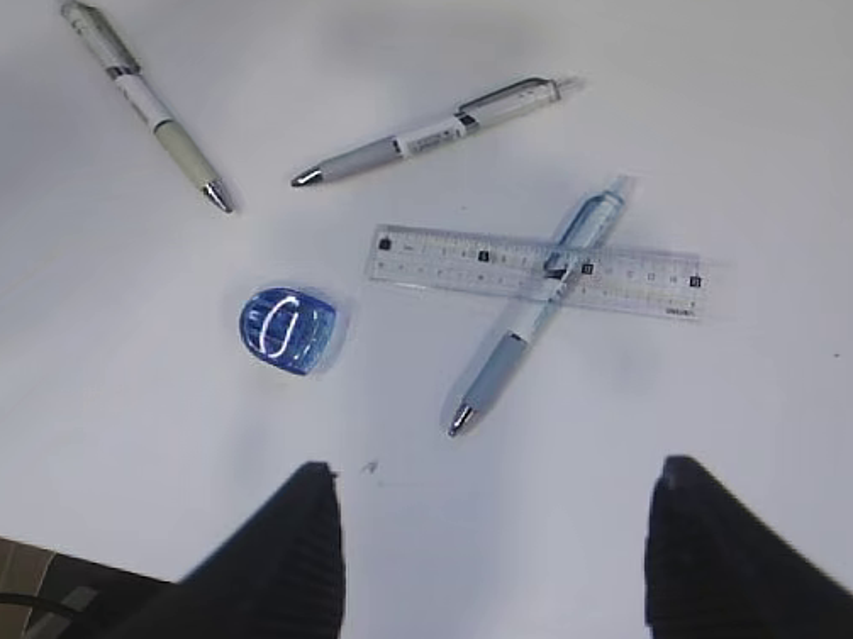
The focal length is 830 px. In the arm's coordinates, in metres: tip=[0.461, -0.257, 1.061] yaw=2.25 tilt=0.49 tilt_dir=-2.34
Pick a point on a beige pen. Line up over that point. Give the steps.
Beige pen: pixel (141, 99)
Where the gripper would land: (515, 396)
Offset right in the image: about -0.184 m
Offset up in the image: about 0.147 m
Image right, in the arm's axes = (cos(yaw), sin(yaw)) = (cos(2.25), sin(2.25)) = (-0.628, 0.778)
Image up, in the arm's axes = (-sin(yaw), cos(yaw)) = (-0.778, -0.628)
Move = offset right * image right + offset up * image up = -0.184 * (-0.628, 0.778) + 0.147 * (-0.778, -0.628) = (0.001, -0.235) m
New position = tip + move = (0.461, -0.257) + (0.001, -0.235) = (0.462, -0.492) m
Distance to move = sqrt(0.001^2 + (-0.235)^2) = 0.235 m
Lined up to begin with (within 0.02 m)? 0.235 >= 0.02, so no
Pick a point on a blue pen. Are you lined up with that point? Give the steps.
Blue pen: pixel (538, 307)
Where the gripper would land: (515, 396)
Offset right in the image: about 0.010 m
Offset up in the image: about 0.042 m
Image right, in the arm's axes = (cos(yaw), sin(yaw)) = (cos(2.25), sin(2.25)) = (-0.628, 0.778)
Image up, in the arm's axes = (-sin(yaw), cos(yaw)) = (-0.778, -0.628)
Move = offset right * image right + offset up * image up = 0.010 * (-0.628, 0.778) + 0.042 * (-0.778, -0.628) = (-0.039, -0.019) m
New position = tip + move = (0.461, -0.257) + (-0.039, -0.019) = (0.422, -0.276) m
Distance to move = sqrt((-0.039)^2 + (-0.019)^2) = 0.043 m
Lined up (within 0.02 m)? 0.043 >= 0.02, so no
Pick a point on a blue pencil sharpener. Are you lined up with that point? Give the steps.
Blue pencil sharpener: pixel (294, 331)
Where the gripper would land: (515, 396)
Offset right in the image: about -0.102 m
Offset up in the image: about 0.031 m
Image right, in the arm's axes = (cos(yaw), sin(yaw)) = (cos(2.25), sin(2.25)) = (-0.628, 0.778)
Image up, in the arm's axes = (-sin(yaw), cos(yaw)) = (-0.778, -0.628)
Move = offset right * image right + offset up * image up = -0.102 * (-0.628, 0.778) + 0.031 * (-0.778, -0.628) = (0.040, -0.099) m
New position = tip + move = (0.461, -0.257) + (0.040, -0.099) = (0.501, -0.356) m
Distance to move = sqrt(0.040^2 + (-0.099)^2) = 0.107 m
Lined up (within 0.02 m)? 0.107 >= 0.02, so no
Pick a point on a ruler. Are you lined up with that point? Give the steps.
Ruler: pixel (538, 270)
Where the gripper would land: (515, 396)
Offset right in the image: about 0.011 m
Offset up in the image: about 0.060 m
Image right, in the arm's axes = (cos(yaw), sin(yaw)) = (cos(2.25), sin(2.25)) = (-0.628, 0.778)
Image up, in the arm's axes = (-sin(yaw), cos(yaw)) = (-0.778, -0.628)
Move = offset right * image right + offset up * image up = 0.011 * (-0.628, 0.778) + 0.060 * (-0.778, -0.628) = (-0.054, -0.029) m
New position = tip + move = (0.461, -0.257) + (-0.054, -0.029) = (0.407, -0.286) m
Distance to move = sqrt((-0.054)^2 + (-0.029)^2) = 0.061 m
Lined up (within 0.02 m)? 0.061 >= 0.02, so no
